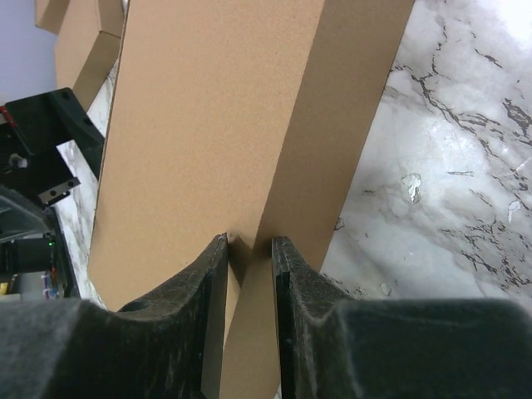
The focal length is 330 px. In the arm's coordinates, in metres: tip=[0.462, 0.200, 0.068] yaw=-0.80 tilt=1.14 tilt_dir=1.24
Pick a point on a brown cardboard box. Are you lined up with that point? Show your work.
Brown cardboard box: at (246, 100)
Spot straight below the gripper: (252, 241)
Offset right in the picture ≈ 0.006 m
Offset up in the picture ≈ 0.061 m
Picture right, in the arm's axes = (cos(yaw), sin(yaw)) = (cos(-0.80), sin(-0.80)) = (0.697, -0.717)
Picture up, in the arm's axes = (-sin(yaw), cos(yaw)) = (0.717, 0.697)
Move = offset right · picture right + offset up · picture up = 0.006 · (0.697, -0.717) + 0.061 · (0.717, 0.697) = (0.048, 0.038) m
Goal = tip + move = (0.462, 0.200) + (0.048, 0.038) = (0.510, 0.238) m
Distance to move = √(0.048² + 0.038²) = 0.061 m
Lined up (within 0.02 m)? 0.061 ≥ 0.02, so no
